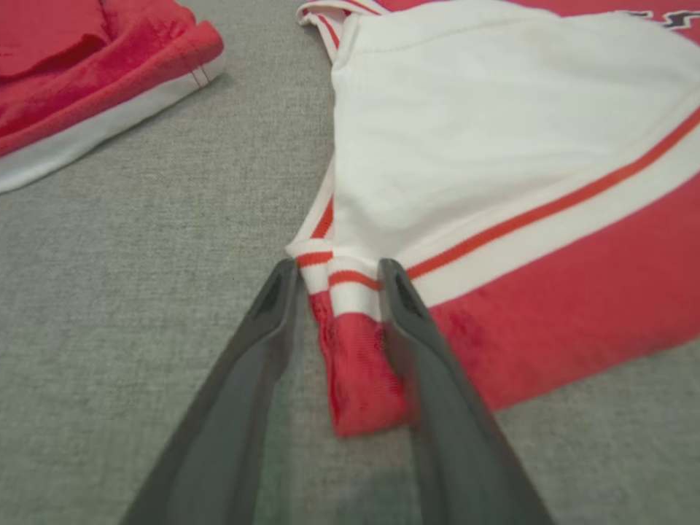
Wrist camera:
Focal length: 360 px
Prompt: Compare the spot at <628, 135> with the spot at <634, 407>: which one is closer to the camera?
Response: the spot at <634, 407>

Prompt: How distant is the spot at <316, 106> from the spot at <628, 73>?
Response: approx. 11.1 centimetres

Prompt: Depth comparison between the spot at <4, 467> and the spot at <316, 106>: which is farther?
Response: the spot at <316, 106>

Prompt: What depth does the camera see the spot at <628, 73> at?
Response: approx. 12.5 centimetres

